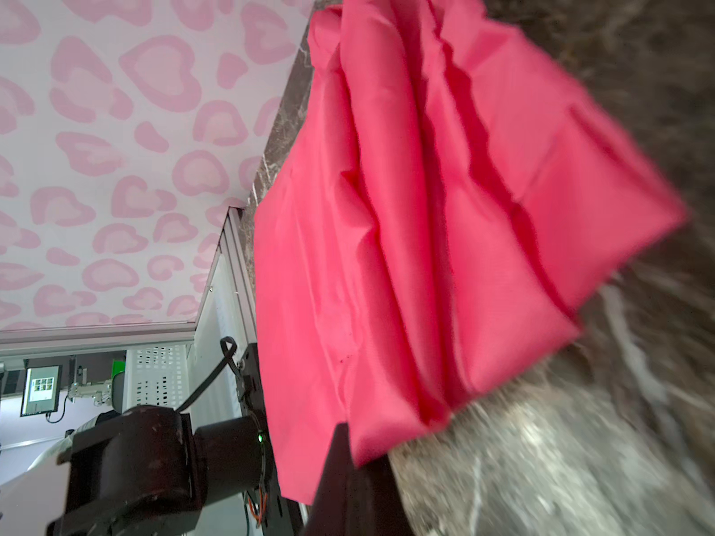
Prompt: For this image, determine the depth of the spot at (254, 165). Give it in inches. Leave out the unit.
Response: 17.1

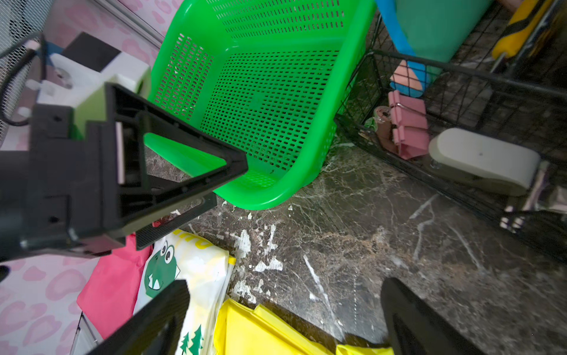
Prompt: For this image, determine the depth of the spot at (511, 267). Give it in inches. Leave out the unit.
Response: 6.0

